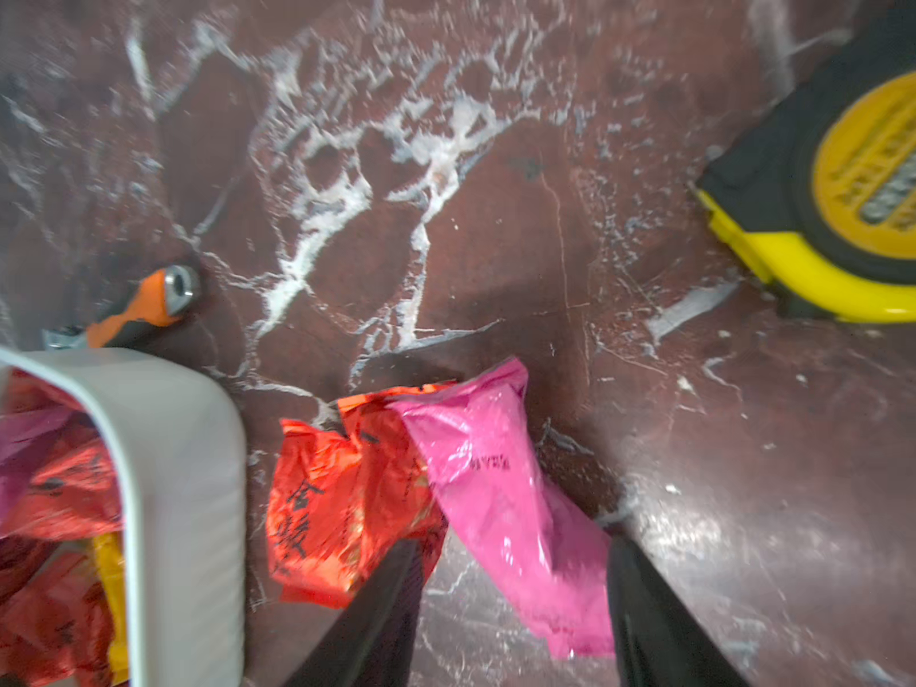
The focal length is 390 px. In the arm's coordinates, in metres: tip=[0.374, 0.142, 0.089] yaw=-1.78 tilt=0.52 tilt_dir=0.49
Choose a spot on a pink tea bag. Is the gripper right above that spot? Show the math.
Pink tea bag: at (495, 493)
Going straight down, the gripper lands at: (543, 505)
Offset right in the picture ~ -0.020 m
Offset up in the picture ~ -0.003 m
Picture right, in the arm's axes = (cos(yaw), sin(yaw)) = (cos(-1.78), sin(-1.78)) = (-0.208, -0.978)
Picture up, in the arm's axes = (-sin(yaw), cos(yaw)) = (0.978, -0.208)
Move = offset right * picture right + offset up * picture up = -0.020 * (-0.208, -0.978) + (-0.003) * (0.978, -0.208) = (0.001, 0.020) m
New position = tip + move = (0.374, 0.142) + (0.001, 0.020) = (0.375, 0.162) m
Length of the move = sqrt(0.001**2 + 0.020**2) = 0.02002 m
Lined up (within 0.02 m)? 0.02002 >= 0.02, so no
